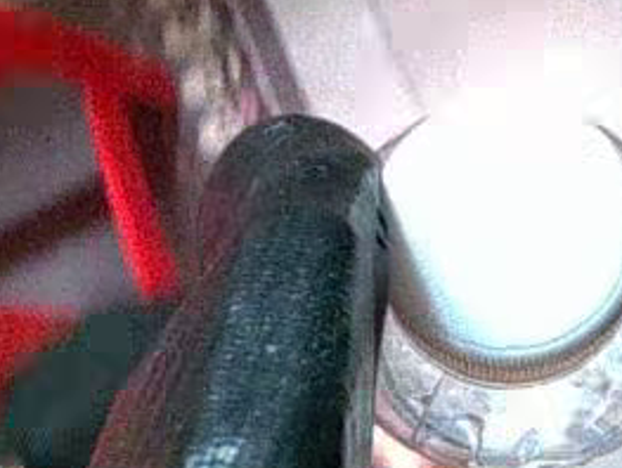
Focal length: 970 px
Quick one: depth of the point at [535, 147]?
9.3 centimeters
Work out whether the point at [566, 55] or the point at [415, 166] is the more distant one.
the point at [566, 55]
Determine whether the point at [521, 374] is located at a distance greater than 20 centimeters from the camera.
no
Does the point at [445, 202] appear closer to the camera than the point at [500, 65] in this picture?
yes
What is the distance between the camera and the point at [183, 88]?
86.3 centimeters
